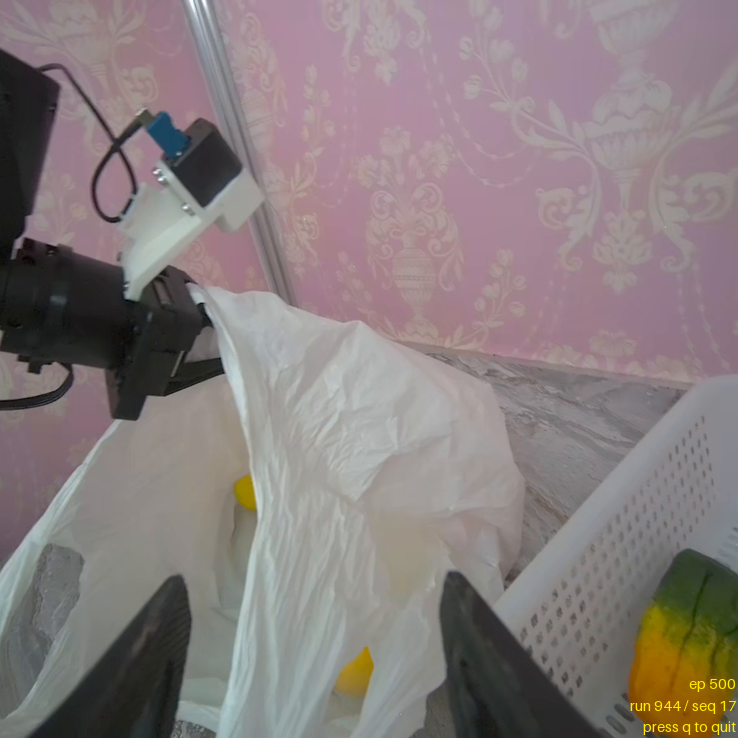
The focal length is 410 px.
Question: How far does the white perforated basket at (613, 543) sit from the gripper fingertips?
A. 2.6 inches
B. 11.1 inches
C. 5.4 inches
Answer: B.

